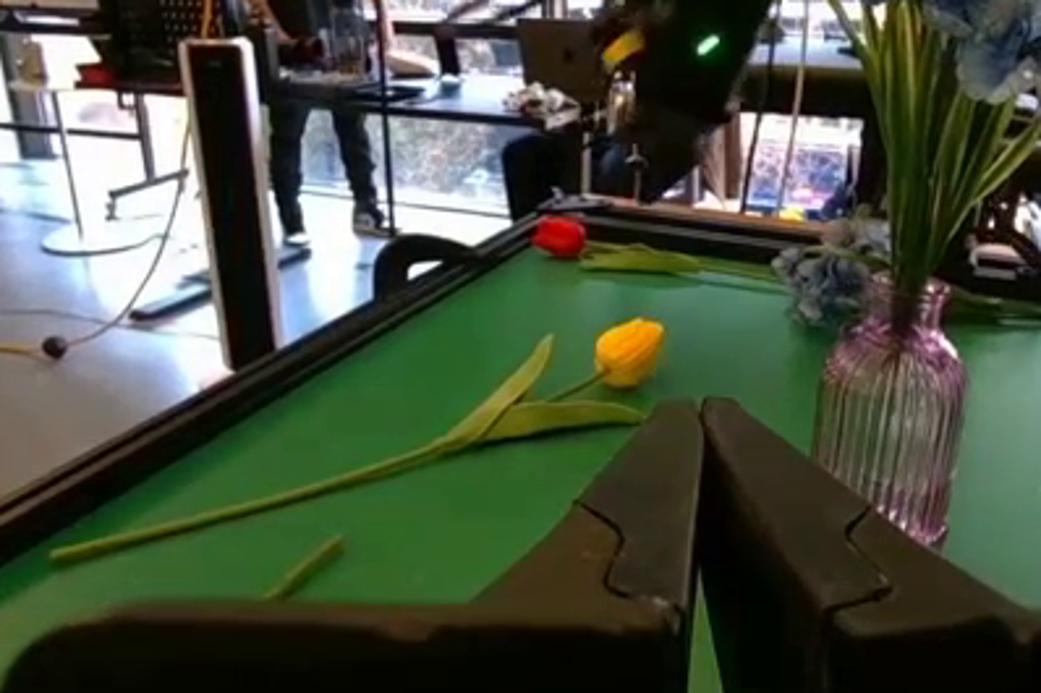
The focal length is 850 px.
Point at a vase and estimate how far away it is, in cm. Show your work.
Pixel: (890, 385)
Edges: (821, 398), (961, 418)
Span in pixels = √((961 - 821)² + (418 - 398)²) = 141 px
True span ≈ 5.7 cm
Depth = focal length × true span / span in pixels = 850 × 5.7 / 141 = 34.4 cm
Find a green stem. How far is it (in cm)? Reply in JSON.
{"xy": [333, 545], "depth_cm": 36.8}
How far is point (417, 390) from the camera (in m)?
0.51
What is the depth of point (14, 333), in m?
2.66
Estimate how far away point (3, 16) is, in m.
3.39
